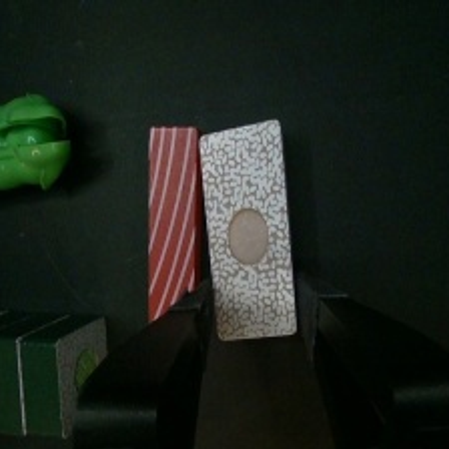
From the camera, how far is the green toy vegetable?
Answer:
Relative to the camera, the green toy vegetable sits at a depth of 5.8 in.
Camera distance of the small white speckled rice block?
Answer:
In camera coordinates, the small white speckled rice block has a depth of 5.5 in.
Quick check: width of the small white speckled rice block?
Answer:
For the small white speckled rice block, the width is 1.4 in.
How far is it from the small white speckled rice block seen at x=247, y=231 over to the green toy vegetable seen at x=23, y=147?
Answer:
The distance separating the small white speckled rice block and the green toy vegetable is roughly 4.3 in.
